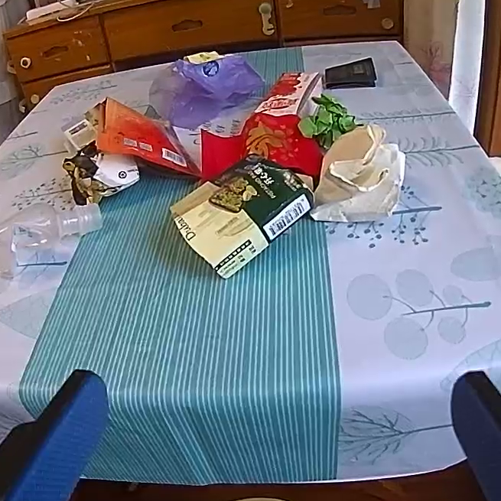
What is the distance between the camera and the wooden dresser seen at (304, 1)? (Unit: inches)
45.1 in
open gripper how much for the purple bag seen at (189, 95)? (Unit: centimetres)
7.8 cm
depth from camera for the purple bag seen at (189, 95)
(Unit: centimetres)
56.5 cm
